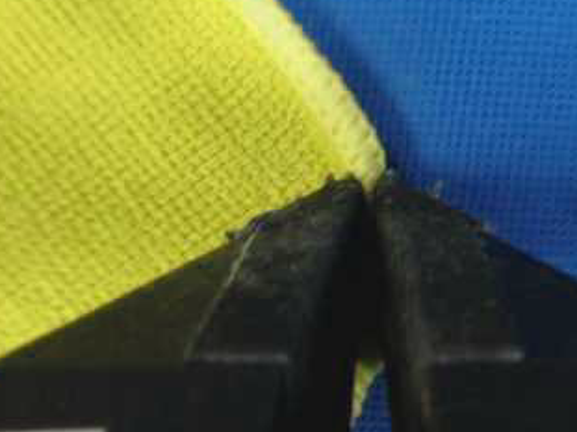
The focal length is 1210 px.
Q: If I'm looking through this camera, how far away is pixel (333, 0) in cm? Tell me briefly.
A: 15.9 cm or so.
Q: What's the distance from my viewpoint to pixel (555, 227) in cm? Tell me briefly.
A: Roughly 15.4 cm.
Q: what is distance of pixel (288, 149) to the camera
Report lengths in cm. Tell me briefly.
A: Depth: 16.8 cm.
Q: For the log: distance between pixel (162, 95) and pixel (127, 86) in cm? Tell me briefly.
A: approx 0.5 cm
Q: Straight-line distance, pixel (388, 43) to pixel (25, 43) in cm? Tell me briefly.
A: The distance is about 5.3 cm.
